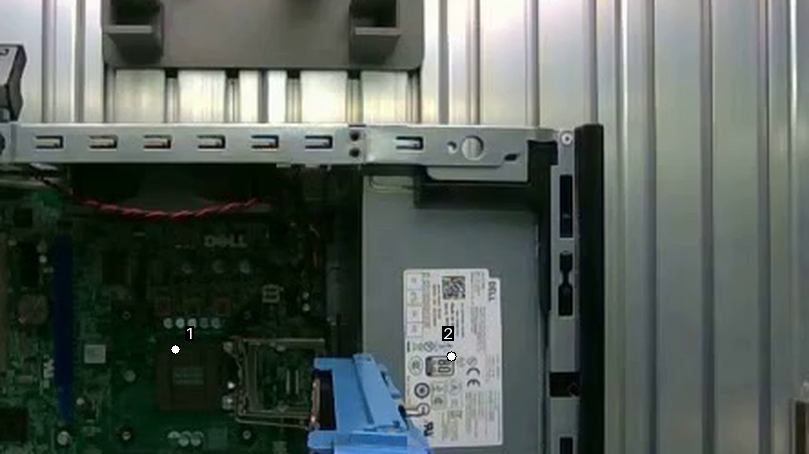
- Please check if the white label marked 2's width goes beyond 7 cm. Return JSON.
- {"answer": false}
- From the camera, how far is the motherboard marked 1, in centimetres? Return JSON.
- {"answer_cm": 44.4}
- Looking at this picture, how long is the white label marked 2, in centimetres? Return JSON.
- {"answer_cm": 7.7}
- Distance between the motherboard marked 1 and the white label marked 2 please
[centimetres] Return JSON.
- {"answer_cm": 19.8}
